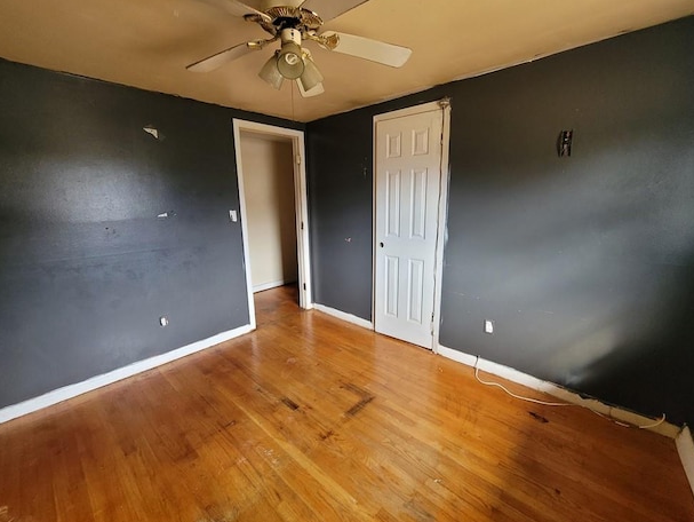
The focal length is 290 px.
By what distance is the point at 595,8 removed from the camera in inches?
53.5

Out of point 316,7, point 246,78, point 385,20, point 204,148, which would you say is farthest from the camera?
point 204,148

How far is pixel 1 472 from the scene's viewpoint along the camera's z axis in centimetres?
155

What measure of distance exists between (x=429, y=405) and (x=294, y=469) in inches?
37.8

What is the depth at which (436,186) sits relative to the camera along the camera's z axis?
7.99 feet

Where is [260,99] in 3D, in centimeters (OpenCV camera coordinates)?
(-76, -142, 250)

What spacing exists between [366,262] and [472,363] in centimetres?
136

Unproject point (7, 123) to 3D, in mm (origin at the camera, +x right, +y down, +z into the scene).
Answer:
(-2094, -852, 1745)

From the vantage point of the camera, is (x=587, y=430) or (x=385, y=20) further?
(x=587, y=430)

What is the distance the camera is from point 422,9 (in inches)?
52.1

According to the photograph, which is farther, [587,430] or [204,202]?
[204,202]

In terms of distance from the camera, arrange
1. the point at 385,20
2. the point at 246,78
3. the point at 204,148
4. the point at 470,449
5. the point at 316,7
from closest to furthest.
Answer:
1. the point at 316,7
2. the point at 385,20
3. the point at 470,449
4. the point at 246,78
5. the point at 204,148

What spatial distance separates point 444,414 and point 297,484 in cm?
99

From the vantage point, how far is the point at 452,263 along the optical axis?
2.45m

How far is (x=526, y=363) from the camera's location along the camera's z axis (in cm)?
218

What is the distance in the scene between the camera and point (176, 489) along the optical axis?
1.45 metres

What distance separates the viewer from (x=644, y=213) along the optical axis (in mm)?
1647

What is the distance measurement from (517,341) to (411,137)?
1.85 m

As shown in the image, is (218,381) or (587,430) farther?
(218,381)

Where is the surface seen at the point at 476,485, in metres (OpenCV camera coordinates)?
(0.63, 1.10, 1.46)

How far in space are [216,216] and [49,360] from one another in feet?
5.16

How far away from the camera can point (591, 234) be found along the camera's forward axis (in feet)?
5.95

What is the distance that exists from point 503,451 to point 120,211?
3.04 metres
